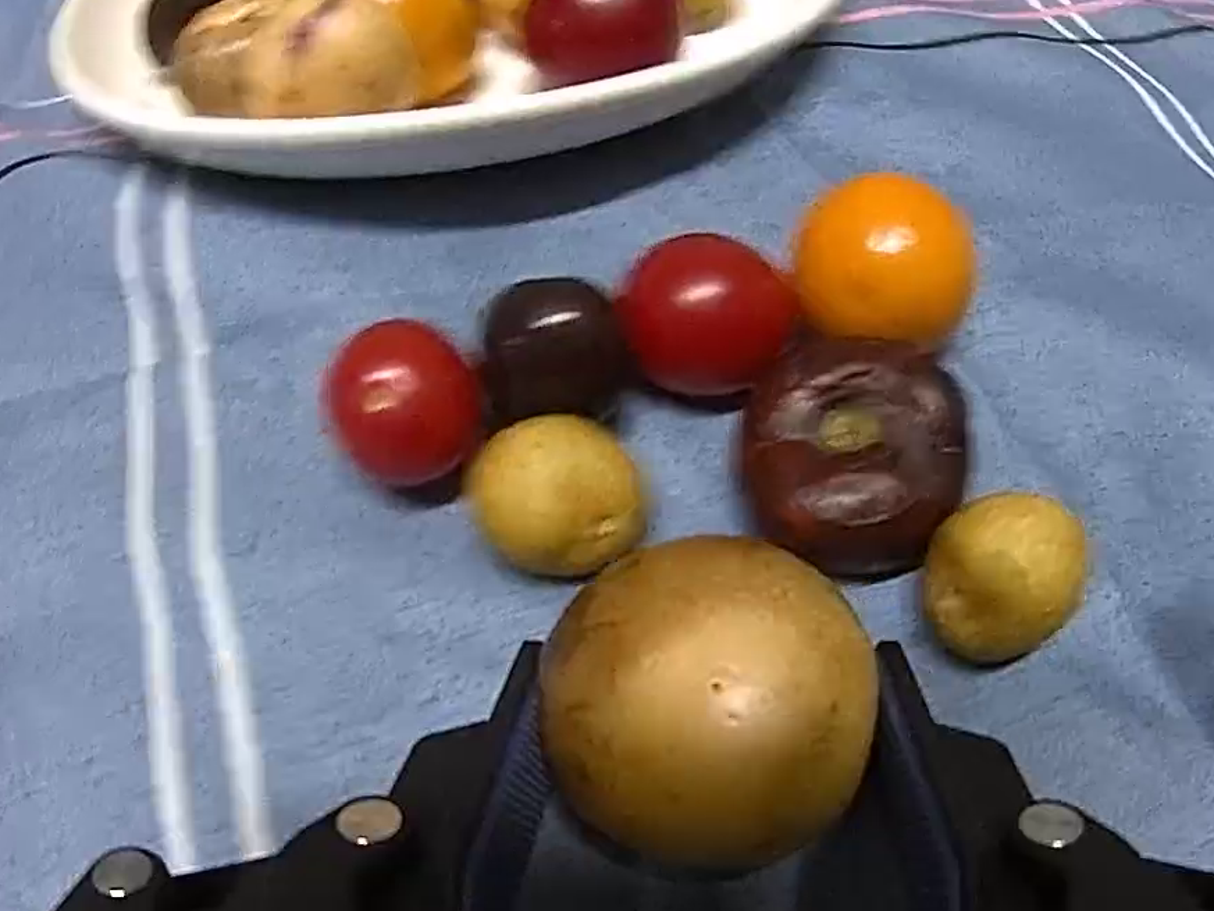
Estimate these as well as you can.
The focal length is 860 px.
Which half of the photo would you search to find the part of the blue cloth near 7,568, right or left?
left
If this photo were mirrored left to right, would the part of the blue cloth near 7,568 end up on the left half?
no
